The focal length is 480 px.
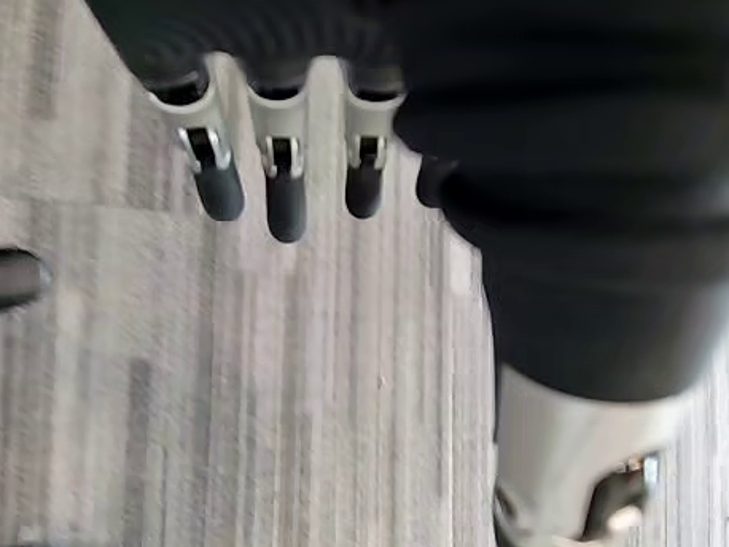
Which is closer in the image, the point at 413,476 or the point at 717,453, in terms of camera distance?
the point at 413,476

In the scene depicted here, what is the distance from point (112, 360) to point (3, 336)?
10.8 cm

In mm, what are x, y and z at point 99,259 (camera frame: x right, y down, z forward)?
(-300, -16, 531)

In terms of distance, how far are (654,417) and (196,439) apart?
57.4cm

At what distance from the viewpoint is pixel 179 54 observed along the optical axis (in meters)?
0.087

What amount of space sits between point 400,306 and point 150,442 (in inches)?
14.70

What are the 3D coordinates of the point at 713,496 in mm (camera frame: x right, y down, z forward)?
(694, 446, 964)

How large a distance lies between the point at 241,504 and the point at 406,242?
42.0 centimetres

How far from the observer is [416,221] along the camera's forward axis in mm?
722

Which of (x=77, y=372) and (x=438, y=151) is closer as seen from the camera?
(x=438, y=151)

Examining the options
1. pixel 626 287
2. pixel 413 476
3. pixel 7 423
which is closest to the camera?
pixel 626 287

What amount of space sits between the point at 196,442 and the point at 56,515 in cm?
16.0

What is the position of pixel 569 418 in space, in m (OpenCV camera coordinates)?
(0.028, 0.020, 0.067)

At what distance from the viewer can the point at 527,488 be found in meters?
0.077

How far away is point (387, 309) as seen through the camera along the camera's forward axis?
687 millimetres

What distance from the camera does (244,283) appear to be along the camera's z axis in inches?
23.64

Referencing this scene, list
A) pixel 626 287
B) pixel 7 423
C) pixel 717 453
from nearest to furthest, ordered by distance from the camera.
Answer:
1. pixel 626 287
2. pixel 7 423
3. pixel 717 453

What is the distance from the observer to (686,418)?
94.8cm

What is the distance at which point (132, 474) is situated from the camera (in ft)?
1.707

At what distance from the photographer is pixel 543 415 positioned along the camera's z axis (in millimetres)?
68

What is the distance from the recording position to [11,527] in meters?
0.467

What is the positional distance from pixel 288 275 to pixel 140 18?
0.557 meters

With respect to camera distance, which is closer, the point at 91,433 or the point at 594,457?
the point at 594,457
